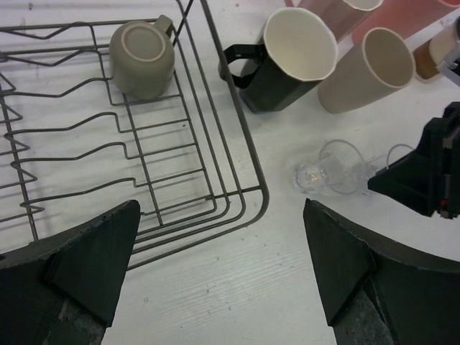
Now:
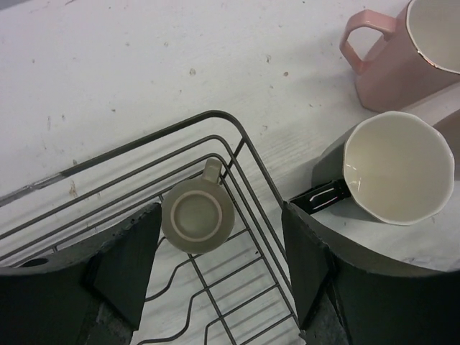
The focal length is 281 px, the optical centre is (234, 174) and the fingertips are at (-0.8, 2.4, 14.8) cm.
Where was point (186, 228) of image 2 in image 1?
[133, 49]
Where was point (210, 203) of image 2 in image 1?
[157, 38]
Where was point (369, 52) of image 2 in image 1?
out of view
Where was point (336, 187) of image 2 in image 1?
[257, 50]
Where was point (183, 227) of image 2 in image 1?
[131, 48]
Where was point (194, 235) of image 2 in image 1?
[139, 56]
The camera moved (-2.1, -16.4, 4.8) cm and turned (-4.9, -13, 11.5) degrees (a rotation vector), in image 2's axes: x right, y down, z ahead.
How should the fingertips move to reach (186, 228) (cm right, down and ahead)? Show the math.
In image 1: (133, 49)
Lens distortion: small
Without the rotation = (133, 49) rotated by (4.9, 13, -11.5) degrees = (174, 44)
Parallax in y = 44 − 228 = -184 px
Pixels from centre = 44 − 174 = -130 px
Depth = (focal length × move down − pixels from centre × move ahead) / parallax = (281 × (-16.4) − (-130) × 4.8) / (-184) = (-4608.4 − (-624)) / (-184) = -3984.4 / (-184) = 21.7 cm
Right of the camera = (x − centre x) × depth / focal length = (186 − 234) × 21.7 / 281 = -3.7 cm
Down from the camera = (y − centre y) × depth / focal length = (228 − 174) × 21.7 / 281 = 4.2 cm
From the fingertips = (right, down, depth) − fingertips = (-3.7, 4.2, 21.7) − (-0.8, 2.4, 14.8) = (-2.9, 1.8, 6.9) cm
Is that point where the fingertips would close? no
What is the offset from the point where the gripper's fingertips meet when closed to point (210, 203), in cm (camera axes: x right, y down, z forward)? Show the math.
In image 1: (157, 38)
Lens distortion: small
Without the rotation = (157, 38) rotated by (4.9, 13, -11.5) degrees = (193, 26)
Parallax in y = 26 − 203 = -177 px
Pixels from centre = 26 − 174 = -148 px
Depth = (focal length × move down − pixels from centre × move ahead) / parallax = (281 × (-16.4) − (-148) × 4.8) / (-177) = (-4608.4 − (-710.4)) / (-177) = -3898 / (-177) = 22.0 cm
Right of the camera = (x − centre x) × depth / focal length = (210 − 234) × 22.0 / 281 = -1.9 cm
Down from the camera = (y − centre y) × depth / focal length = (203 − 174) × 22.0 / 281 = 2.3 cm
From the fingertips = (right, down, depth) − fingertips = (-1.9, 2.3, 22.0) − (-0.8, 2.4, 14.8) = (-1.1, -0.1, 7.2) cm
Is that point where the fingertips would close? no
